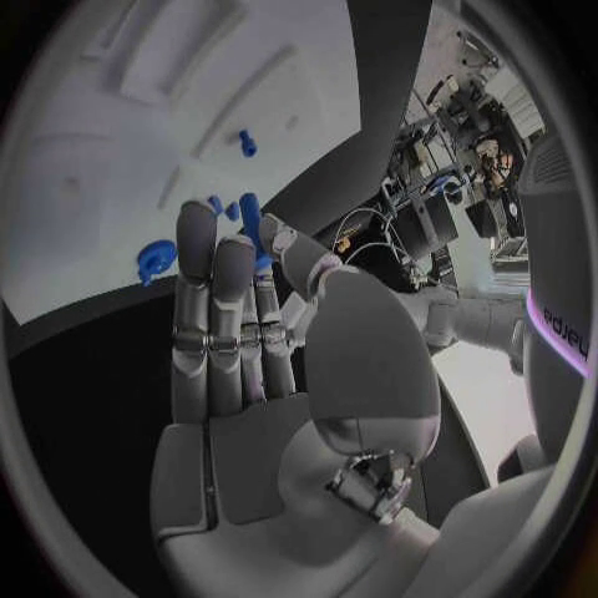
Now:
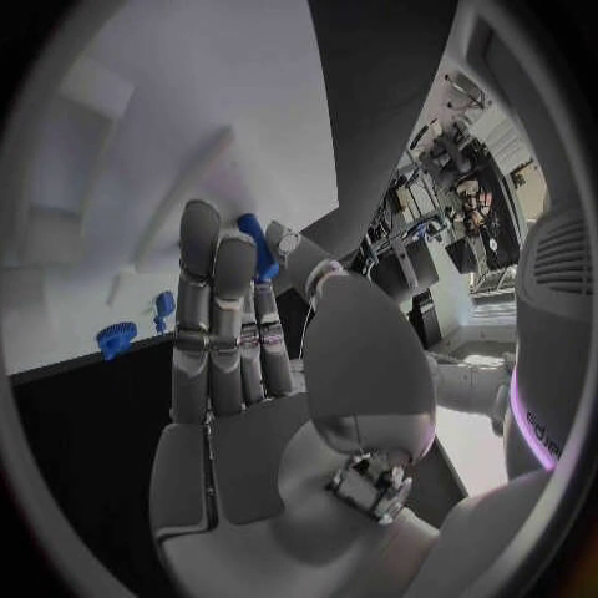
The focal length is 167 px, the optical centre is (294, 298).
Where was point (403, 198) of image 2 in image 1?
[420, 153]
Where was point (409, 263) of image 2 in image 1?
[428, 218]
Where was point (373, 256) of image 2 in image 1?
[391, 210]
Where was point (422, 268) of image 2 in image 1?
[442, 224]
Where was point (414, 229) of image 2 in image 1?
[432, 184]
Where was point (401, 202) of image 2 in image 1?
[419, 157]
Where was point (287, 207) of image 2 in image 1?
[320, 122]
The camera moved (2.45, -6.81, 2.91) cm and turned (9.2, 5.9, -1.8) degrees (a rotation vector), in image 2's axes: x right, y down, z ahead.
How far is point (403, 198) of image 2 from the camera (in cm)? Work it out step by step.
Match in image 1: (420, 153)
Lens distortion: too large to triangulate
Depth ≈ 101.4 cm
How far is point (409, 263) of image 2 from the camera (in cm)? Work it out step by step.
Match in image 1: (428, 218)
Lens distortion: too large to triangulate
Depth ≈ 99.5 cm
